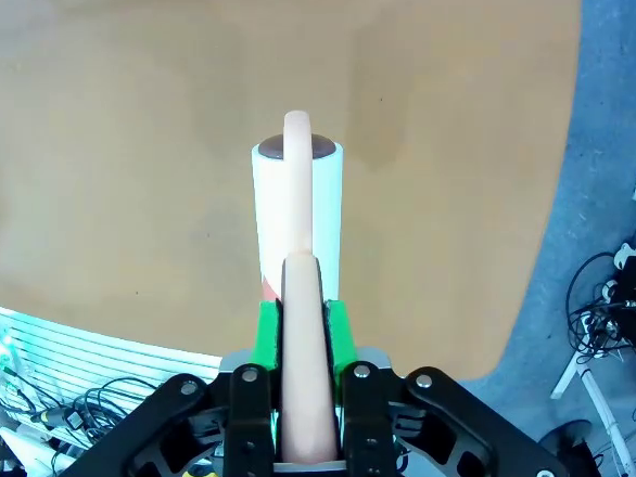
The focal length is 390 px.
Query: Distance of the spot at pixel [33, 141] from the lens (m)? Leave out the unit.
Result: 0.374
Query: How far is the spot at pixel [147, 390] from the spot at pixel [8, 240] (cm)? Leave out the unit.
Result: 35.5
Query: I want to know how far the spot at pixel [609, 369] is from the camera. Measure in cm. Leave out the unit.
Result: 128.3
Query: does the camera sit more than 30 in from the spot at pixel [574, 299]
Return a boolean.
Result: True
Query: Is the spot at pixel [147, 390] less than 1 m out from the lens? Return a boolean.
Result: True
